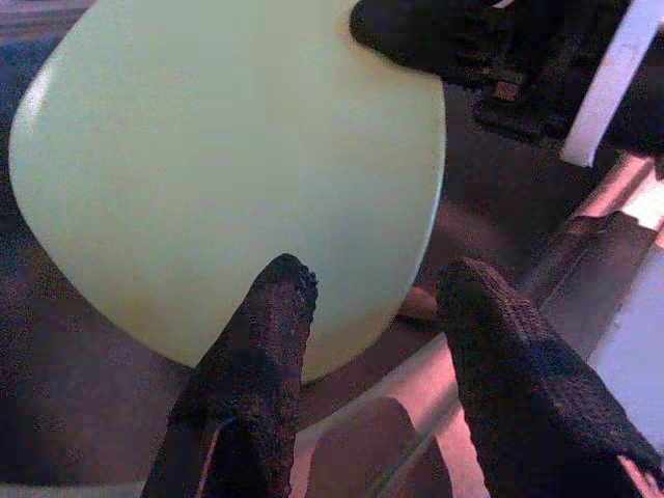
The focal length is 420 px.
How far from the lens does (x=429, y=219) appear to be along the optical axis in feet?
0.574

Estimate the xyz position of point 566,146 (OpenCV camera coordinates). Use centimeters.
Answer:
(7.6, -3.5, 14.0)

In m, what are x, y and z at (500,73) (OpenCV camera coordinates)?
(0.058, -0.064, 0.150)

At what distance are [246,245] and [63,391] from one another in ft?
0.657

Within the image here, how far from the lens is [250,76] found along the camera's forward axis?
0.198 m

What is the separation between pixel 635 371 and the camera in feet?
0.474

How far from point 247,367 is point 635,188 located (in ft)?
0.807

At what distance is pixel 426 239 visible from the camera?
0.178 metres

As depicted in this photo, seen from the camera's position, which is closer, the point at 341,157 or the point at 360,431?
the point at 360,431

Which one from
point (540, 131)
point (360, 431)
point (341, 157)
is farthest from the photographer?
point (341, 157)

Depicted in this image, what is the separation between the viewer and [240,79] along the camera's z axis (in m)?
0.199

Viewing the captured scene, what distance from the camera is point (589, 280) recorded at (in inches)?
6.94

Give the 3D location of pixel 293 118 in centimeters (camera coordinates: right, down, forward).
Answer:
(-2.1, -6.0, 19.2)

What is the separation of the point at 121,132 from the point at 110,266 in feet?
0.222

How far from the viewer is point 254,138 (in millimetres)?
195

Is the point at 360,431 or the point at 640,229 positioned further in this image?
the point at 640,229

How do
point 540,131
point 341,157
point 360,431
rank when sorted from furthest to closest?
point 341,157 > point 540,131 > point 360,431

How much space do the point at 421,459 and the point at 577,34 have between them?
0.431 feet

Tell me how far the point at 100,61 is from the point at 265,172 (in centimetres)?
11.0

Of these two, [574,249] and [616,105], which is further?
[574,249]

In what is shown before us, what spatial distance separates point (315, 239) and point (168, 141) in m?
0.092

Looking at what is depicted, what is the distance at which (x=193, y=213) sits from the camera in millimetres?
201

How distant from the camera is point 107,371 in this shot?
298 mm
